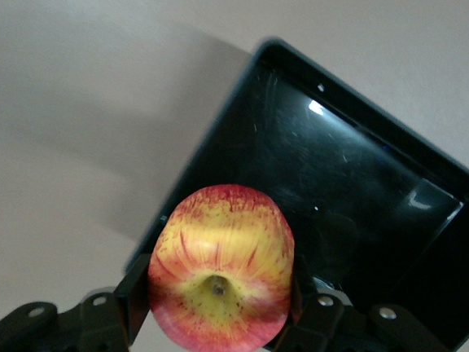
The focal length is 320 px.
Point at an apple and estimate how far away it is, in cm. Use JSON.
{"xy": [222, 266], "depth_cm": 12.2}
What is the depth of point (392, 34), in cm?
32.5
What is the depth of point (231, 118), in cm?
34.3
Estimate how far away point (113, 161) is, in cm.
35.3
